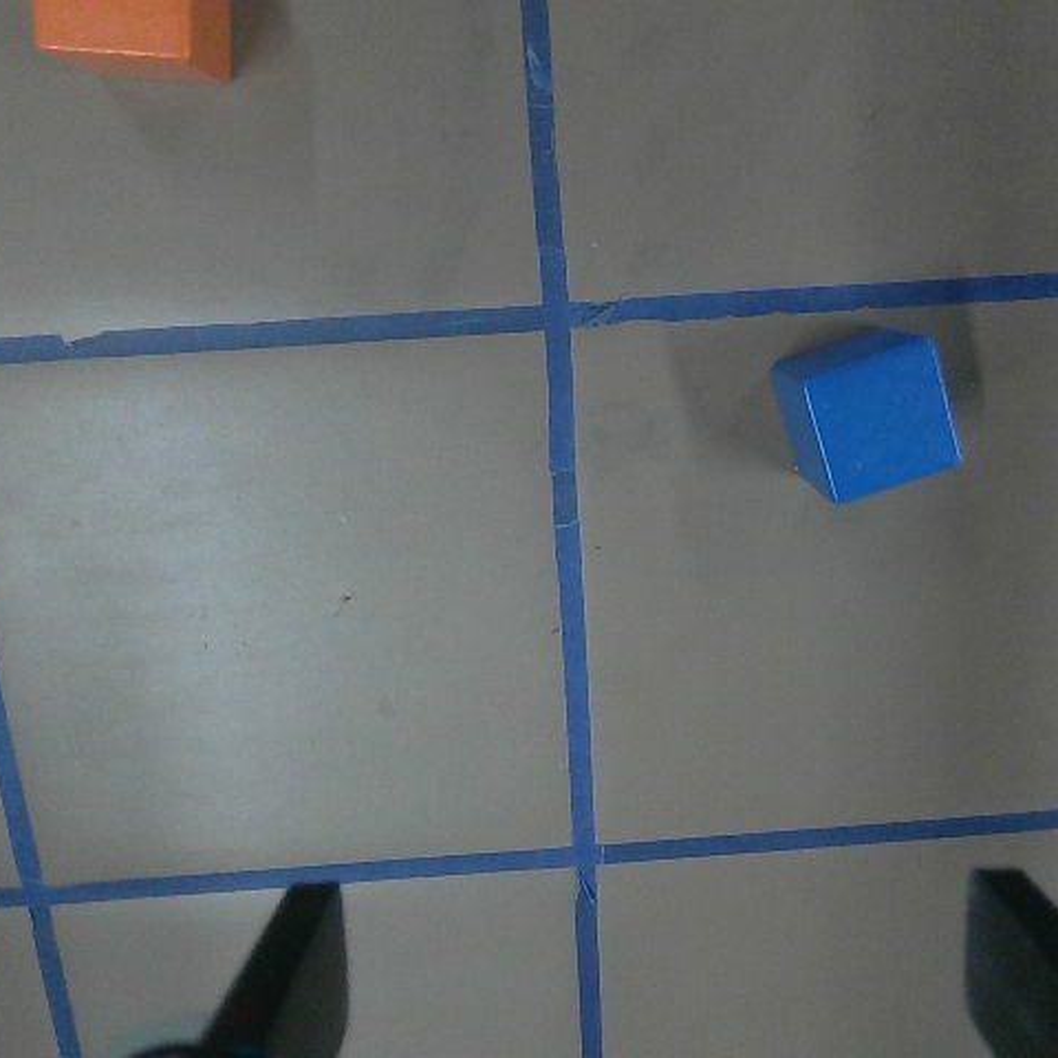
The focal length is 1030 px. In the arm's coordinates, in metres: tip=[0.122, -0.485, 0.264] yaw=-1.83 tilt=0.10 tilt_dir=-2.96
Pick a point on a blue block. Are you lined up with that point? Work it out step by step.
Blue block: at (865, 406)
Where the gripper would land: (575, 543)
Error right in the image ≈ 0.102 m
Error up in the image ≈ 0.057 m
Image right, in the arm's axes = (cos(yaw), sin(yaw)) = (cos(-1.83), sin(-1.83)) = (-0.256, -0.967)
Image up, in the arm's axes = (-sin(yaw), cos(yaw)) = (0.967, -0.256)
Move = error right × image right + error up × image up = 0.102 × (-0.256, -0.967) + 0.057 × (0.967, -0.256) = (0.029, -0.113) m
Goal = tip + move = (0.122, -0.485) + (0.029, -0.113) = (0.151, -0.598) m
Distance to move = √(0.029² + (-0.113)²) = 0.117 m
Lined up (within 0.02 m)? 0.117 ≥ 0.02, so no
